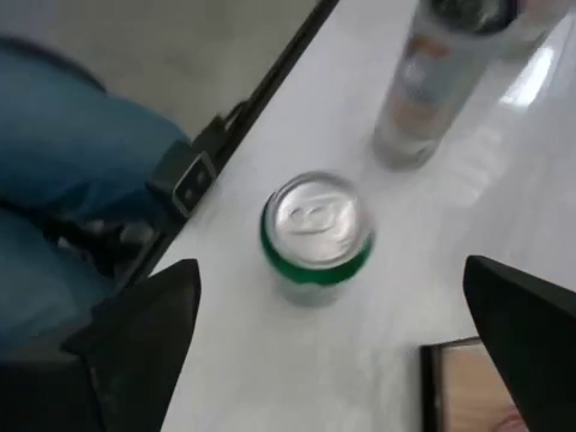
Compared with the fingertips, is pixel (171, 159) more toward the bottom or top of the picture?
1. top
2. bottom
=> 1
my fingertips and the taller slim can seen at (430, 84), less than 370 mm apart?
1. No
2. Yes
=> 2
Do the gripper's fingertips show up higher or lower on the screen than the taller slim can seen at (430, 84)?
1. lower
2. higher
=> 1
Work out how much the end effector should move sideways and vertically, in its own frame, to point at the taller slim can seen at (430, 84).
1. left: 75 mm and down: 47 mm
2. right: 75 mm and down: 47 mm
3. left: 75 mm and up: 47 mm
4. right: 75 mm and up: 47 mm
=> 4
